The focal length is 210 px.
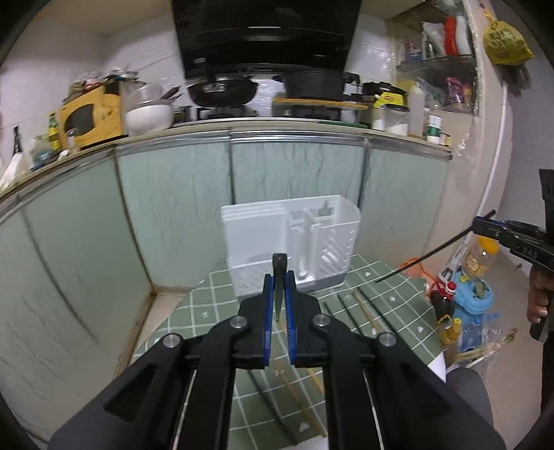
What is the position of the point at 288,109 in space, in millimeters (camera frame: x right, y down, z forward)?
(53, -552, 867)

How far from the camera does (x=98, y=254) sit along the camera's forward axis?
525 millimetres

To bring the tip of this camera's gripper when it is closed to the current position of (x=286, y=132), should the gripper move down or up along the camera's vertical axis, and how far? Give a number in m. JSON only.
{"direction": "up", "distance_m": 0.335}

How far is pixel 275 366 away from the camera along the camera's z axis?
288 mm

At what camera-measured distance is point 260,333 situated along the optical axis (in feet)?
0.254

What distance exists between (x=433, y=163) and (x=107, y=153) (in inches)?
49.00

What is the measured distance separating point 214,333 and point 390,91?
1155 millimetres

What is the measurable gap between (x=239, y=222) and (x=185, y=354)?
0.276 m

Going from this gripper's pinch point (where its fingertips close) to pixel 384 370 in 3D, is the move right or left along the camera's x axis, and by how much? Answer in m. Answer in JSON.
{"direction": "right", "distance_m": 0.035}

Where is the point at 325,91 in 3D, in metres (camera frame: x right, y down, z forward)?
(0.202, -0.574, 0.736)

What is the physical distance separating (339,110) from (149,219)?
0.962 meters

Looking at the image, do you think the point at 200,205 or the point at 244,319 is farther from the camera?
the point at 200,205

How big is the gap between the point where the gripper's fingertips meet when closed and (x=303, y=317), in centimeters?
4.9

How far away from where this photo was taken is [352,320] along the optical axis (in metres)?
0.365

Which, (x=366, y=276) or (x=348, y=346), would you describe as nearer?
(x=348, y=346)

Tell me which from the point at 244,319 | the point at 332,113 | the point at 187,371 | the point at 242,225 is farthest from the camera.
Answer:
the point at 332,113

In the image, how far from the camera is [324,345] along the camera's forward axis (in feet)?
0.226

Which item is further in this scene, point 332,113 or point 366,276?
point 332,113

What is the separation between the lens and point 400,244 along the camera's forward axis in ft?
2.754

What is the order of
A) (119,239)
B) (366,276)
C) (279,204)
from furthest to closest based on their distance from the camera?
(119,239) > (366,276) > (279,204)

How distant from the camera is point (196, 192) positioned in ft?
2.268

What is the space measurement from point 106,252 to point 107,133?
0.565m

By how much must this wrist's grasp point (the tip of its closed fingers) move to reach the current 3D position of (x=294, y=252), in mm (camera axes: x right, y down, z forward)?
(30, 6, 238)

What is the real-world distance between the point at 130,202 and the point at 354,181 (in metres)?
0.844

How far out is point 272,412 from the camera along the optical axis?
0.713ft

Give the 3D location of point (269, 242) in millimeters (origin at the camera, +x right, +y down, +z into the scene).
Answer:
(-12, 21, 358)

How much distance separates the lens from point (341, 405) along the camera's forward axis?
0.040 meters
